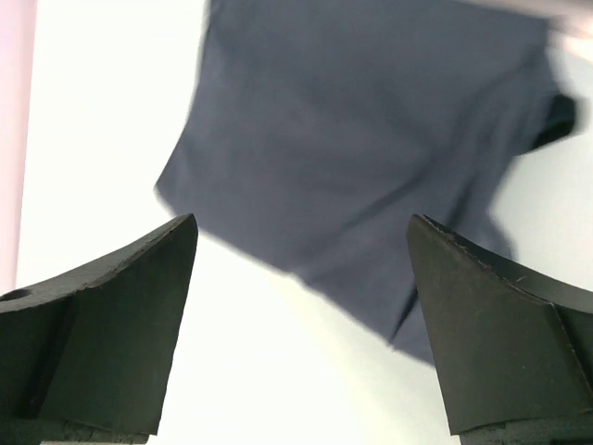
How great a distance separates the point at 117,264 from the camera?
3.53 inches

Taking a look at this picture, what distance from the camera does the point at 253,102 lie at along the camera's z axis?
35.7 cm

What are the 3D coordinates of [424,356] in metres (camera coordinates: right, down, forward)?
(0.106, 0.101, 0.287)

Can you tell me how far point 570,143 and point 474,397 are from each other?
24.4 centimetres

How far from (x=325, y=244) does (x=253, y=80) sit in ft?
0.584

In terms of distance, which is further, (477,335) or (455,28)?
(455,28)

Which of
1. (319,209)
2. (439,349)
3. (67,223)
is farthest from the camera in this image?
(67,223)

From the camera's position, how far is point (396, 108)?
0.975ft

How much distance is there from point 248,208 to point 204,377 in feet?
0.732

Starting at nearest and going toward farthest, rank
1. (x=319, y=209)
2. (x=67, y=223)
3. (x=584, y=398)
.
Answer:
(x=584, y=398)
(x=319, y=209)
(x=67, y=223)

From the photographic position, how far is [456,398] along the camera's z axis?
0.360ft

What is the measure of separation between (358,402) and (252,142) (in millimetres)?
276

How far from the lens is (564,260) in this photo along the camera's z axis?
10.23 inches

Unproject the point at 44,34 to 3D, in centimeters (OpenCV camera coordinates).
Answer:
(-31.8, -25.4, 45.2)

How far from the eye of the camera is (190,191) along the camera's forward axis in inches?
16.10

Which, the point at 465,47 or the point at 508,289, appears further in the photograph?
the point at 465,47

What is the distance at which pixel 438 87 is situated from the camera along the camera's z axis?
0.916 ft

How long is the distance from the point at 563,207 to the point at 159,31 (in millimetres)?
476

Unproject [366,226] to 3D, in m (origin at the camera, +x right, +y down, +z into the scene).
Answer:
(0.064, -0.004, 0.316)

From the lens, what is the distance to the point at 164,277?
108 millimetres

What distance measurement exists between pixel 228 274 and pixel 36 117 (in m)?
0.359

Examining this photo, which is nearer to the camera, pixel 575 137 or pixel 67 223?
pixel 575 137

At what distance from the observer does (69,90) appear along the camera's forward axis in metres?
0.505
